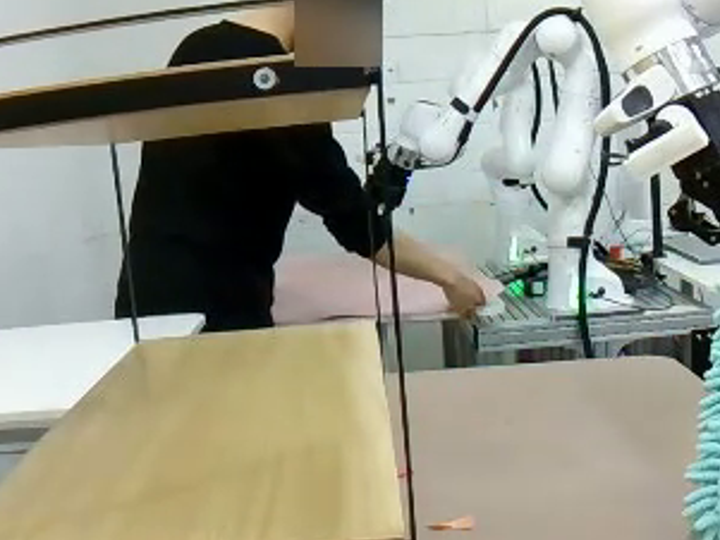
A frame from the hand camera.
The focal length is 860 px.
Distance of pixel column 673, row 488 from the lens? No need to be exact. 0.69 meters
From where this photo was taken, how far away is pixel column 357, row 65? No need to be exact. 0.29 meters
From where the camera stands, is pixel column 120, row 464 or pixel column 615, row 510 closer? pixel column 120, row 464
need distance pixel column 120, row 464 to pixel column 17, row 311
No need to be exact. 2.39 meters
From the camera, how far is pixel column 515, row 120? No need to be exact. 2.78 meters
Where along the depth axis is pixel column 51, row 223, counting from the camera? No need to be exact. 2.97 meters
Work out how far pixel column 615, row 510 is from pixel column 673, row 488. No need to be exact. 0.07 meters
Say whether pixel column 17, row 311 is located less than 6 meters from the camera that shot this. Reply YES or NO. YES
